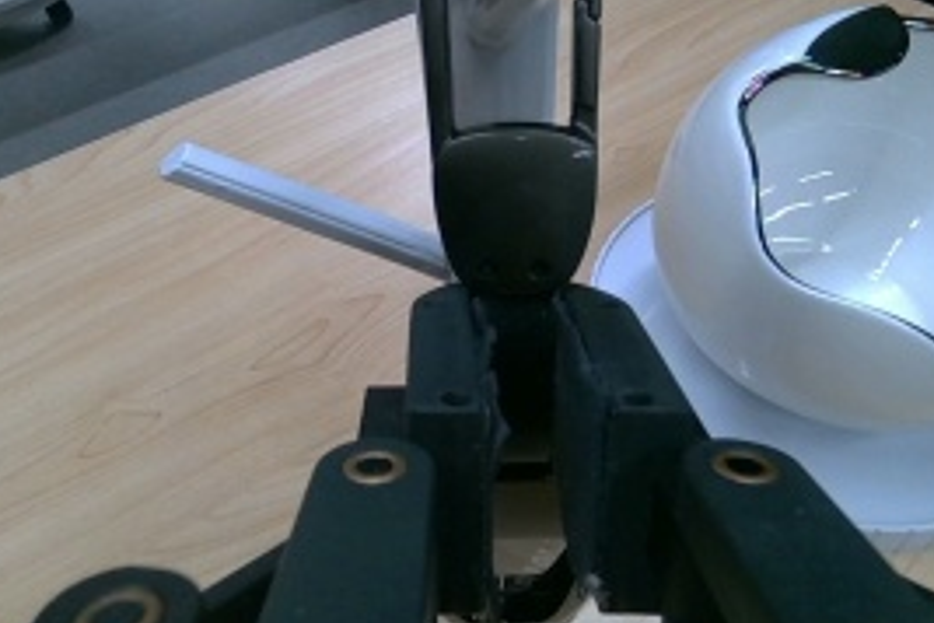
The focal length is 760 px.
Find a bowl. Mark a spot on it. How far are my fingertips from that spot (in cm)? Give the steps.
Where the fingertips would meet: pixel (502, 355), depth ≈ 11.4 cm
Bowl: pixel (893, 194), depth ≈ 27.3 cm
Ahead = object depth − fingertip depth = 27.3 − 11.4 = 15.9 cm
Right of the fingertips ≈ 15.5 cm
Down from the fingertips ≈ -4.8 cm
Total distance = √(ahead² + right² + down²) = √(15.9² + 15.5² + (-4.8)²) = 22.7 cm
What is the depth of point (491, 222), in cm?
11.1
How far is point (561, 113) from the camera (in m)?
0.106
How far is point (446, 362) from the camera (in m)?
0.092
